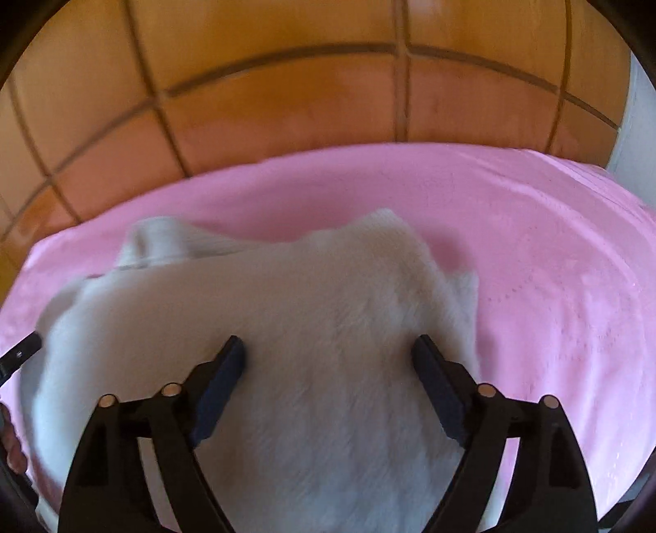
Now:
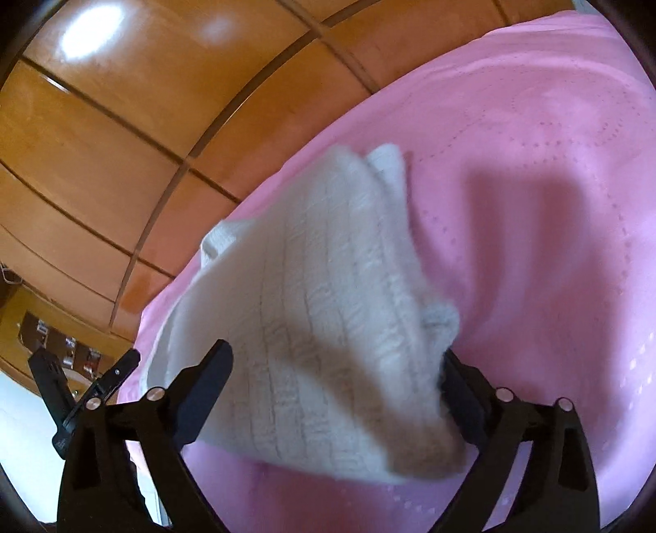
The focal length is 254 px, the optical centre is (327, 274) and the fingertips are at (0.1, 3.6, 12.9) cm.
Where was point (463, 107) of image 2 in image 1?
[512, 241]
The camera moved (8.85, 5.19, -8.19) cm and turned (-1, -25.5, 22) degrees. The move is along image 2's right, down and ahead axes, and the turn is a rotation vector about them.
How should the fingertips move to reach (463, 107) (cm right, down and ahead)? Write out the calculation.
Match in image 1: (512, 241)
Lens distortion: large, but it has little effect on this depth
Corrected for the turn = (512, 241) rotated by (1, 25.5, -22) degrees = (737, 72)
Disparity in x = 737 − 463 = 274 px
Pixels from centre = 737 − 327 = 410 px
Depth = (focal length × move right − pixels from centre × move ahead) ÷ disparity = (254 × 8.85 − 410 × (-8.19)) ÷ 274 = (2247.9 − (-3357.9)) ÷ 274 = 5605.8 ÷ 274 = 20.5 cm
Right of the camera ≈ 14.9 cm
Down from the camera ≈ -18.4 cm
Offset = (right, down, depth) − fingertips = (14.9, -18.4, 20.5) − (0.1, 3.6, 12.9) = (14.8, -22.0, 7.6) cm
Is that point where the fingertips would close? no
